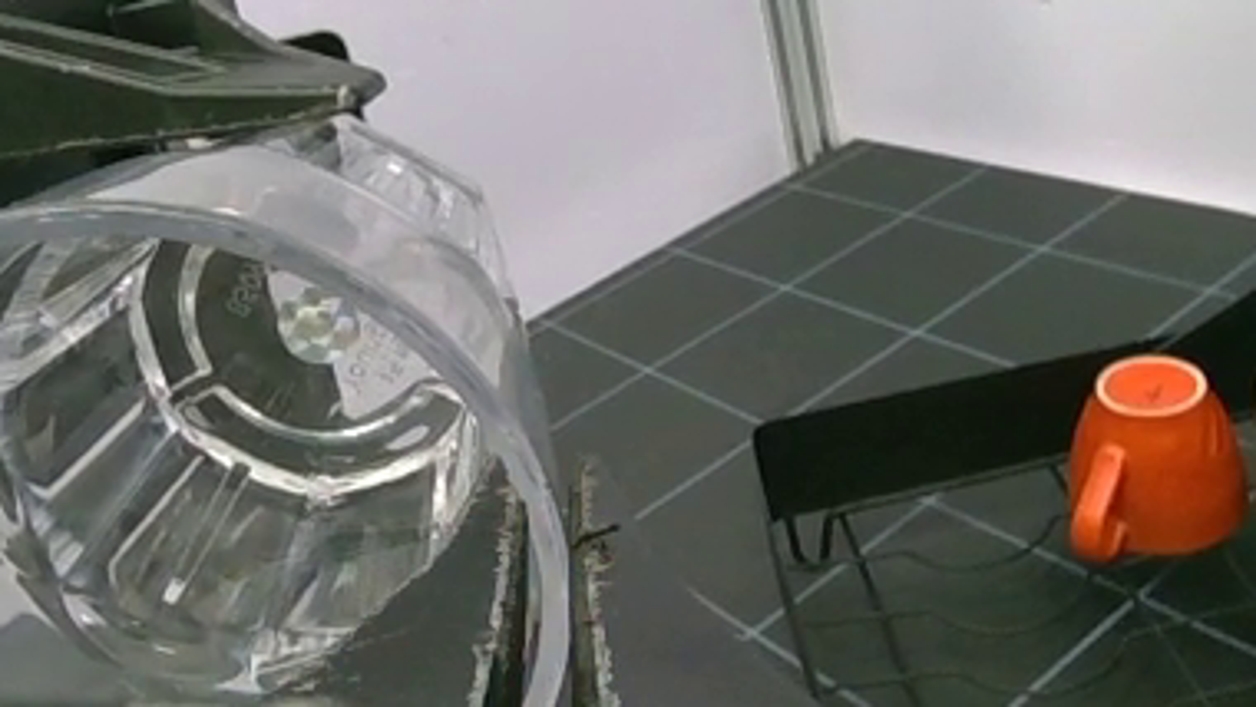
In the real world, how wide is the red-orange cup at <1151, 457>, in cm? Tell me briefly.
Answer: For the red-orange cup at <1151, 457>, the width is 5.7 centimeters.
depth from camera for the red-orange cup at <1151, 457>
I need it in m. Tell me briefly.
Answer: The depth of the red-orange cup at <1151, 457> is 0.464 meters.
